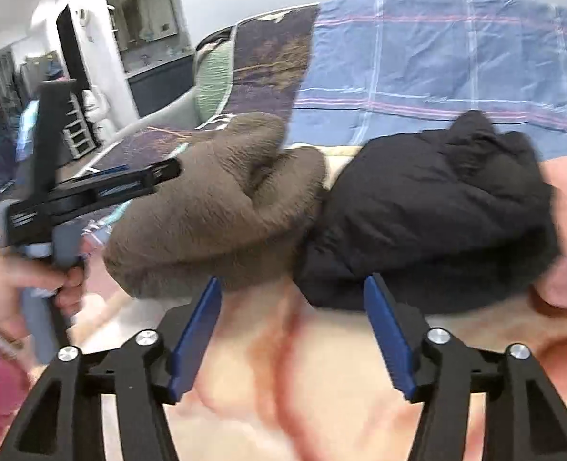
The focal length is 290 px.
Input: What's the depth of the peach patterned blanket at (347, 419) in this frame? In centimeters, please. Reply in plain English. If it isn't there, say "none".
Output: The camera is 18.6 centimeters from the peach patterned blanket at (347, 419).
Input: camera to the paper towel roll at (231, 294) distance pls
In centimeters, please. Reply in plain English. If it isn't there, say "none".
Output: none
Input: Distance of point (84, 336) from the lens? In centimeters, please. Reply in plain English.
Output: Around 32.8 centimeters.
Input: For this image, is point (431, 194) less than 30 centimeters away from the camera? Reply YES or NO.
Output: YES
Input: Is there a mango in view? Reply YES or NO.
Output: NO
